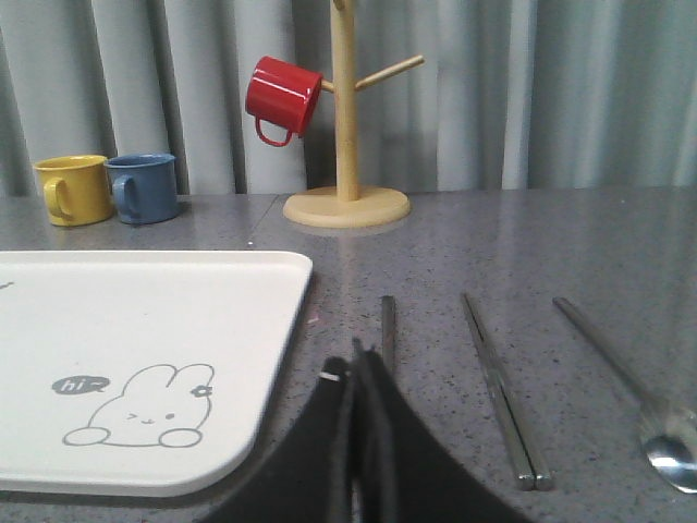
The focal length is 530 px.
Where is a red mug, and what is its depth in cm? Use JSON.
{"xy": [284, 89], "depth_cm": 56.6}
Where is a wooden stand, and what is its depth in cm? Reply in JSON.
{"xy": [344, 206], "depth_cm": 61.1}
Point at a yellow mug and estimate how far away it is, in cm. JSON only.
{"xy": [73, 180], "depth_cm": 58.5}
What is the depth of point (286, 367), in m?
0.32
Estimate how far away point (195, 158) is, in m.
0.71
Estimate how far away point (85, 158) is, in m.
0.64
